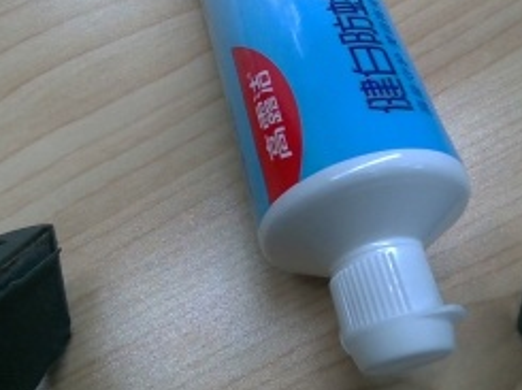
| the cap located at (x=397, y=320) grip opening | 1.5 cm |
